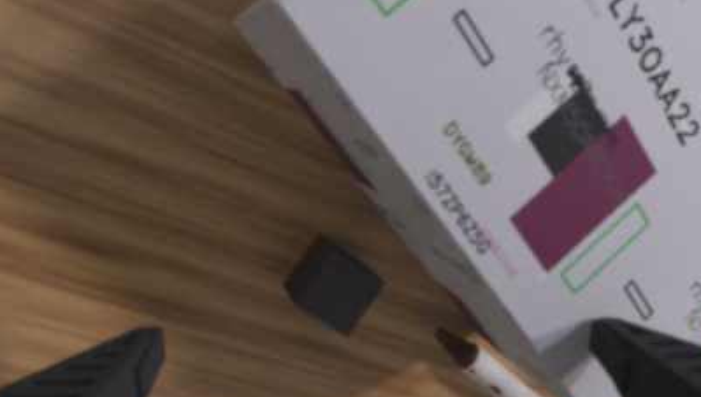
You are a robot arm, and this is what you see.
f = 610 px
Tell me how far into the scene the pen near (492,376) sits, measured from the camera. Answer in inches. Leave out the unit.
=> 7.4
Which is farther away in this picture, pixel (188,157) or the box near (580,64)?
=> pixel (188,157)
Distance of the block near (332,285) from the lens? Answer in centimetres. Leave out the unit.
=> 15.6
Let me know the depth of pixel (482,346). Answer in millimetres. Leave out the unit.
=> 196
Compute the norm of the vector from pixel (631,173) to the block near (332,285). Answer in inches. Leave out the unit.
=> 2.9
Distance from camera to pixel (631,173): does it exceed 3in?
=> yes
